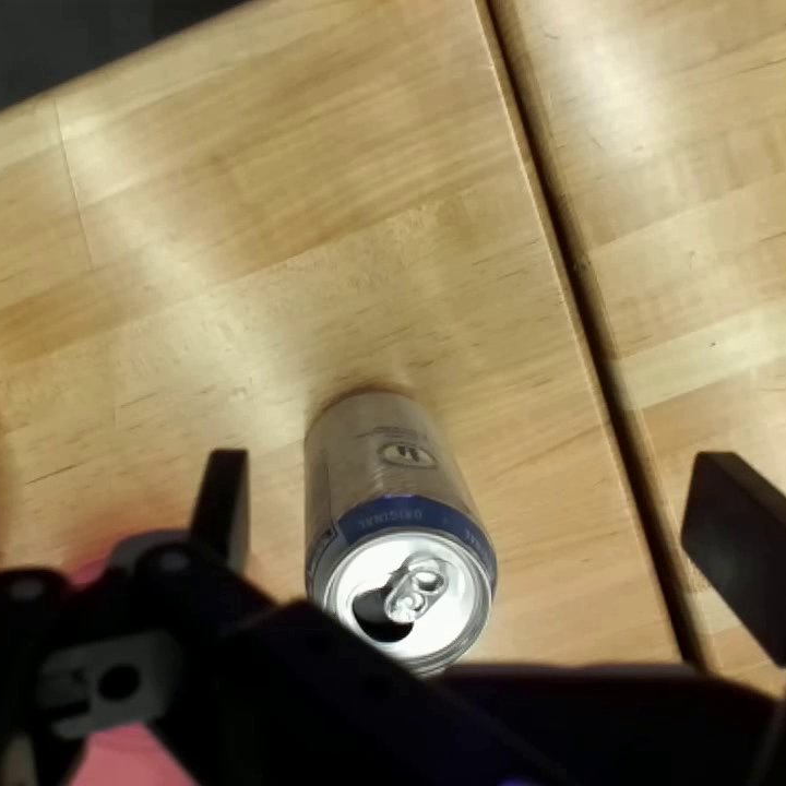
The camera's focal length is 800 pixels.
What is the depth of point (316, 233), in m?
0.339
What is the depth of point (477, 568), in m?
0.261
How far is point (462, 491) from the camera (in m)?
0.281
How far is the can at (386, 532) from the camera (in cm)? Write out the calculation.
True size ≈ 6.1 cm
Opposite edges: (306, 532), (485, 532)
Size in the image = 485 − 306 = 179 px
Distance = focal length × true size ÷ size in the image = 800 × 6.1 ÷ 179 = 27.3 cm
